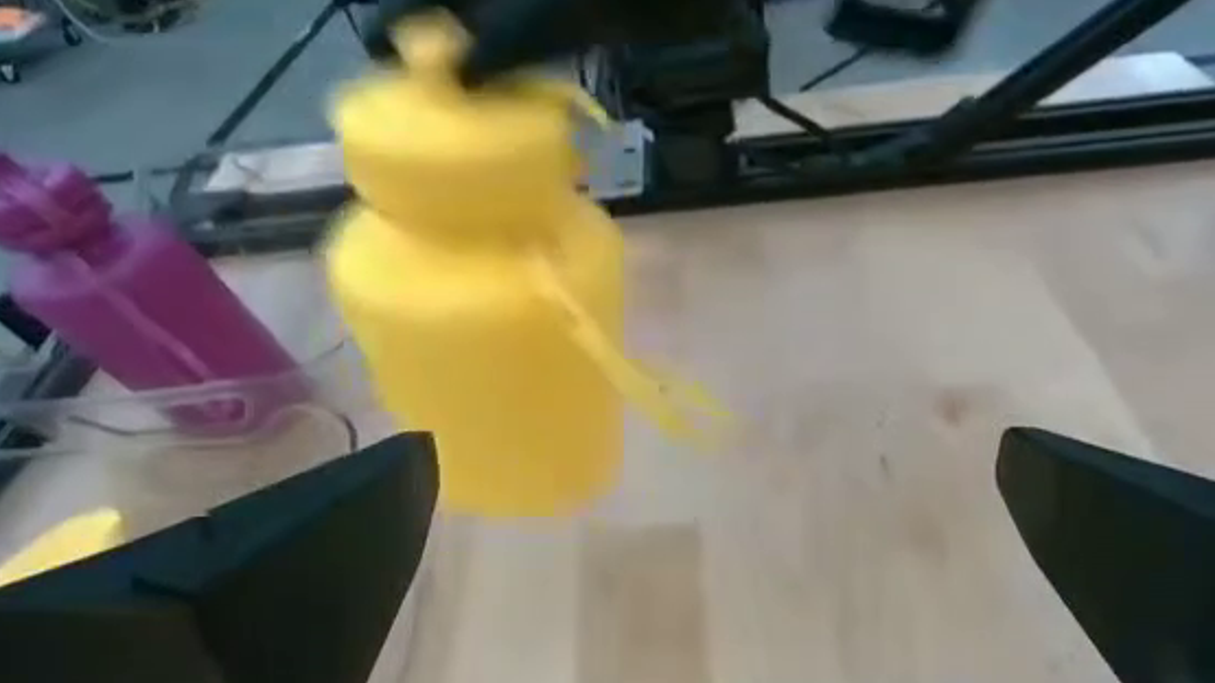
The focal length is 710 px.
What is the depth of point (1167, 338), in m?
0.360
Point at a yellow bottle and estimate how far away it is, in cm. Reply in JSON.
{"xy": [476, 252], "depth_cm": 16.6}
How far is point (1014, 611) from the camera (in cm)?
28.0
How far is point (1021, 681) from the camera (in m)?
0.263
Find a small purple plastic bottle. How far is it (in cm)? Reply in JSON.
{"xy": [114, 281], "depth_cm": 31.2}
